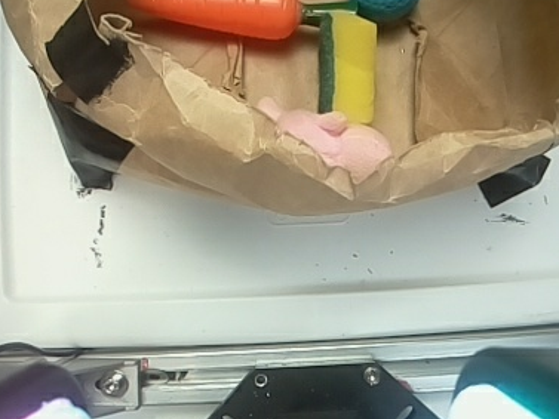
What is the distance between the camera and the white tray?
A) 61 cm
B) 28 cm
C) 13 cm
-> B) 28 cm
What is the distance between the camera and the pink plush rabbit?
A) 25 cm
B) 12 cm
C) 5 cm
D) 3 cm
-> A) 25 cm
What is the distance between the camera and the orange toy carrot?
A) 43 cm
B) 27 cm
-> B) 27 cm
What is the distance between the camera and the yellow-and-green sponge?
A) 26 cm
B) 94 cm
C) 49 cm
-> A) 26 cm
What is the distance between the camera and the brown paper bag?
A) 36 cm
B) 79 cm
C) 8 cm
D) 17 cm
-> D) 17 cm
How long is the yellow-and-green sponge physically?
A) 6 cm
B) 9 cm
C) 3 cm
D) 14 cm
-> A) 6 cm
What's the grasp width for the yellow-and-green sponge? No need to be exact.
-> 3 cm.
